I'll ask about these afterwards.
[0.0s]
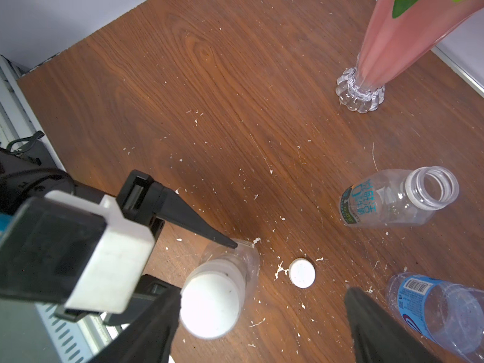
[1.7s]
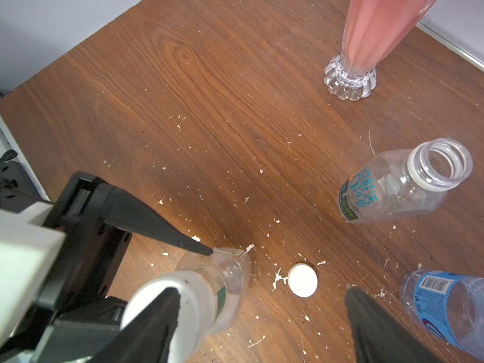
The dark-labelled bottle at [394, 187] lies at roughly 18 centimetres from the camera.
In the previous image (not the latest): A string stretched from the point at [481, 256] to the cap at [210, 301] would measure 47 centimetres.
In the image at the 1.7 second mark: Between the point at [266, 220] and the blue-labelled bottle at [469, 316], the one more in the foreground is the blue-labelled bottle at [469, 316].
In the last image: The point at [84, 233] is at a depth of 13 centimetres.
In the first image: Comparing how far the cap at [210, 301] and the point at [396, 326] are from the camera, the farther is the cap at [210, 301].
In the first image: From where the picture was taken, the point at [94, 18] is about 46 centimetres away.
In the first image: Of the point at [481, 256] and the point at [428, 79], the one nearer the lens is the point at [481, 256].
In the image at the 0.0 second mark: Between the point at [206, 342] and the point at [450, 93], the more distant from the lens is the point at [450, 93].
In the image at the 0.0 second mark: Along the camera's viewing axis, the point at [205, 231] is 18 centimetres out.
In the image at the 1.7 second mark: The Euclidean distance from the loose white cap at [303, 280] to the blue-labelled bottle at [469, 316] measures 16 centimetres.
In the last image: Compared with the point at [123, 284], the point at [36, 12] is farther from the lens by 10 centimetres.
